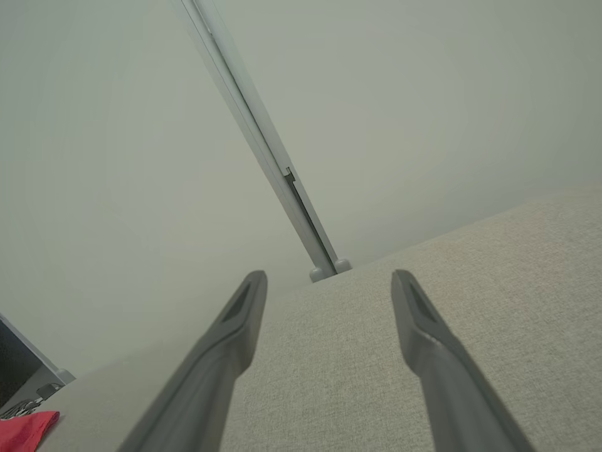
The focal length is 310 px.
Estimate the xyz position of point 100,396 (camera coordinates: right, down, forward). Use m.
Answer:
(-0.305, 0.259, 0.463)

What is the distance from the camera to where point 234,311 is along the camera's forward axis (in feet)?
0.29

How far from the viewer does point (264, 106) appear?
690 millimetres

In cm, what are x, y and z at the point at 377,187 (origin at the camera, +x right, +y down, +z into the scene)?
(17.9, -9.0, 72.0)

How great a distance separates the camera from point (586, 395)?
166mm

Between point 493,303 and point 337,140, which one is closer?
point 493,303

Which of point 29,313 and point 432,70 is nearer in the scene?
point 432,70

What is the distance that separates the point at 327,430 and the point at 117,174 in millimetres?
778

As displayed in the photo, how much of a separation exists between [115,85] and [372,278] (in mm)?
693

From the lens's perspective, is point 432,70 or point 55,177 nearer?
point 432,70

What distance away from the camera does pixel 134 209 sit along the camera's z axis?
813 millimetres

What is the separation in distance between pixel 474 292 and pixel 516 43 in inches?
22.38

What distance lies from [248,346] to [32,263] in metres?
1.12

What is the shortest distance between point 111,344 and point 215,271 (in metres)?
0.47

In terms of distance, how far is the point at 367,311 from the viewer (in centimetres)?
34.0

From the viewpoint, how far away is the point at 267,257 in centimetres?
82.3

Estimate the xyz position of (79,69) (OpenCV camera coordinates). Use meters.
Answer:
(-0.477, -0.336, 0.710)

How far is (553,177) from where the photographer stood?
0.66m

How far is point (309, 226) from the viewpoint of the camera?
0.79 meters

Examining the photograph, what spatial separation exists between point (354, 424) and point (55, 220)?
942 millimetres

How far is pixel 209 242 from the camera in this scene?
82.5 centimetres

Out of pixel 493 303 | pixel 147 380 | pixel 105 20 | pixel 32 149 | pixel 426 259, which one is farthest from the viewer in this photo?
pixel 32 149

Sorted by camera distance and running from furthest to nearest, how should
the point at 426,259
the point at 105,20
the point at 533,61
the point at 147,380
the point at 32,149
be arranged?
1. the point at 32,149
2. the point at 105,20
3. the point at 533,61
4. the point at 147,380
5. the point at 426,259
